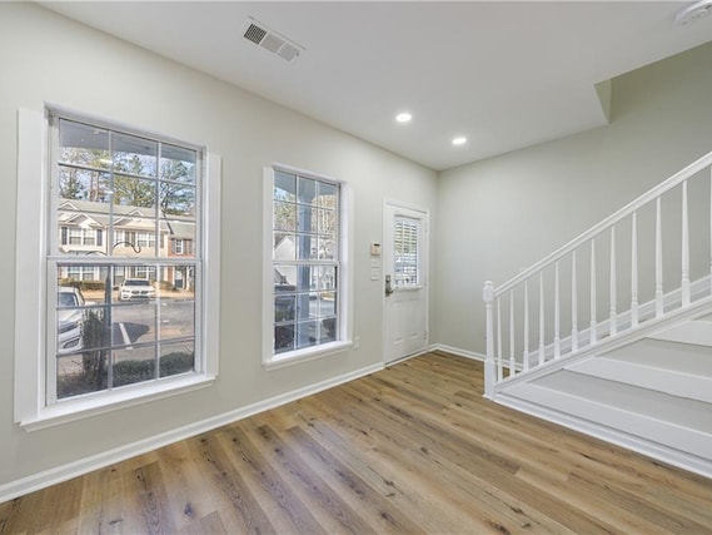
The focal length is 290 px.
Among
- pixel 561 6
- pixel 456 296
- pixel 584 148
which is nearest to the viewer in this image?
pixel 561 6

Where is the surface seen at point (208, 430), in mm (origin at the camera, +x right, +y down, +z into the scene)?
(-1154, 1264, 2217)

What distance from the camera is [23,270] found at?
1547 mm

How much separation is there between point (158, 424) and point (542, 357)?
10.3ft

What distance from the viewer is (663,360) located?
2.08m

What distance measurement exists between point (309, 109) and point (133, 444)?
3.01 m

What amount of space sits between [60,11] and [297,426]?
3.13m

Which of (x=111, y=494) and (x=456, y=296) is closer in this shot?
(x=111, y=494)

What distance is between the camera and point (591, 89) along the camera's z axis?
253 cm

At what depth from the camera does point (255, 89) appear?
2.43 m

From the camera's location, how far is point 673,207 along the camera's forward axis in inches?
113

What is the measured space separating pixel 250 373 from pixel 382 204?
2.40 meters

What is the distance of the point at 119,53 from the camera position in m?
1.86

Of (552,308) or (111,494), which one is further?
(552,308)

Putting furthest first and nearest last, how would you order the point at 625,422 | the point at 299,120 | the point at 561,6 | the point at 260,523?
the point at 299,120, the point at 625,422, the point at 561,6, the point at 260,523

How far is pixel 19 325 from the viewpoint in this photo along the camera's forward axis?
1.53 meters

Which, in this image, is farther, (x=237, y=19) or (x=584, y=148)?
(x=584, y=148)

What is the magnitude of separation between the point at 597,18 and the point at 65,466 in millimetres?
4138

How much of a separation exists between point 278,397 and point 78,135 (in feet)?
8.08

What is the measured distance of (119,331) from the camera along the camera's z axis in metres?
1.96

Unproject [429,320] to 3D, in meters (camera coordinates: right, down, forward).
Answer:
(1.10, 0.80, 4.49)

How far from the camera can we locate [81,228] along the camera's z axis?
1.80 metres

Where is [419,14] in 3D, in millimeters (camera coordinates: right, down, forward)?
(366, -1476, 1734)
